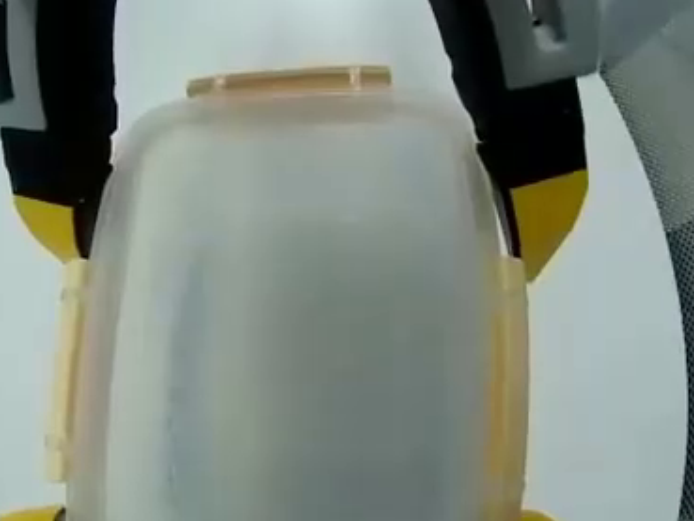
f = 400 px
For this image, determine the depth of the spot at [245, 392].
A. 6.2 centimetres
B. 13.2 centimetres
B
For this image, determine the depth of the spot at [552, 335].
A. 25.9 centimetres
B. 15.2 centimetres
B
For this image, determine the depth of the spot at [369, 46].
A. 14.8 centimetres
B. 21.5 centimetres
B
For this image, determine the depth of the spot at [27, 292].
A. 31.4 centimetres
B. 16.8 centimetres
B
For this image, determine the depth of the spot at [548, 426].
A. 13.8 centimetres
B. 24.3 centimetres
A
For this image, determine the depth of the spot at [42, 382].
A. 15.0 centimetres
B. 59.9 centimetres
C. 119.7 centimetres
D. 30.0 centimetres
A
